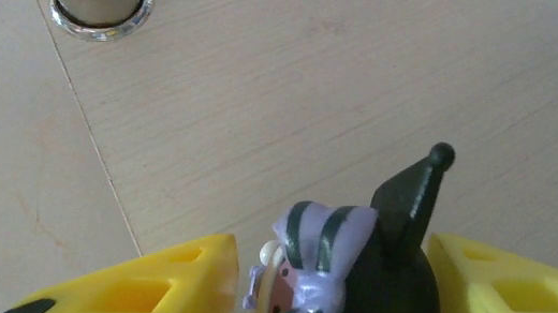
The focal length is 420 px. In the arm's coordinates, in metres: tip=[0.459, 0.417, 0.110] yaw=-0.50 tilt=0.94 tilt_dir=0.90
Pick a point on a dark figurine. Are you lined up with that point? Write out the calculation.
Dark figurine: at (343, 287)
Spot straight below the gripper: (332, 253)
Error right in the picture ≈ -0.005 m (as if seen from straight overhead; perspective puts the point's pixel right of the landing spot)
Error up in the picture ≈ -0.008 m
Picture right, in the arm's axes = (cos(yaw), sin(yaw)) = (cos(-0.50), sin(-0.50)) = (0.878, -0.479)
Picture up, in the arm's axes = (-sin(yaw), cos(yaw)) = (0.479, 0.878)
Move = error right * picture right + error up * picture up = -0.005 * (0.878, -0.479) + (-0.008) * (0.479, 0.878) = (-0.008, -0.005) m
New position = tip + move = (0.459, 0.417) + (-0.008, -0.005) = (0.451, 0.412) m
Distance to move = sqrt((-0.008)^2 + (-0.005)^2) = 0.009 m
Lined up (within 0.02 m)? 0.009 < 0.02, so yes
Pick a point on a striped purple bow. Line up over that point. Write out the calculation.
Striped purple bow: at (322, 239)
Spot straight below the gripper: (332, 253)
Error right in the picture ≈ -0.008 m
Error up in the picture ≈ -0.001 m
Picture right, in the arm's axes = (cos(yaw), sin(yaw)) = (cos(-0.50), sin(-0.50)) = (0.878, -0.479)
Picture up, in the arm's axes = (-sin(yaw), cos(yaw)) = (0.479, 0.878)
Move = error right * picture right + error up * picture up = -0.008 * (0.878, -0.479) + (-0.001) * (0.479, 0.878) = (-0.008, 0.003) m
New position = tip + move = (0.459, 0.417) + (-0.008, 0.003) = (0.451, 0.420) m
Distance to move = sqrt((-0.008)^2 + 0.003^2) = 0.009 m
Lined up before the move (within 0.02 m)? 0.009 < 0.02, so yes
